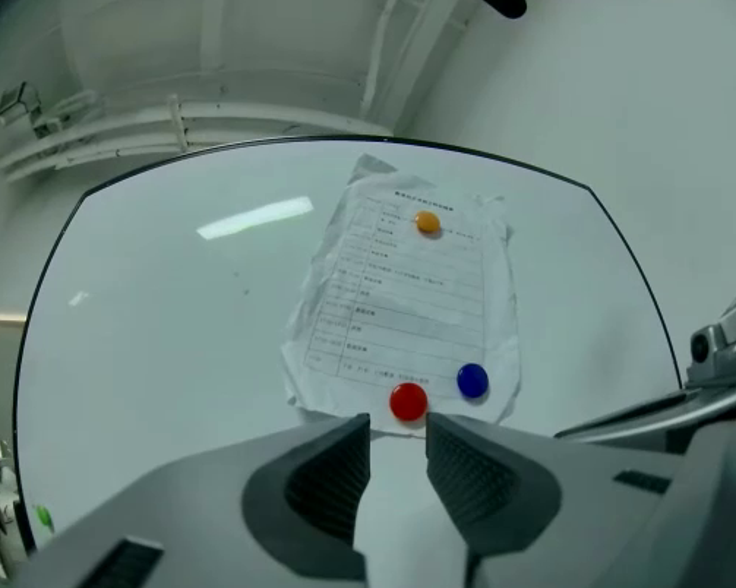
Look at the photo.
lens-to-spot at pixel [556, 357] distance: 18.2 cm
larger camera distance the spot at pixel [252, 322] or the spot at pixel [316, 383]: the spot at pixel [252, 322]
estimated depth of the spot at pixel [406, 201]: 25.8 cm
the spot at pixel [346, 145] vs the spot at pixel [256, 378] closest: the spot at pixel [256, 378]
the spot at pixel [464, 479] z distance from camera: 6.5 cm
dist the spot at pixel [256, 378] to the spot at pixel [316, 383]: 5.2 cm
spatial distance the spot at pixel [556, 357] to the spot at pixel [464, 479]: 20.2 cm
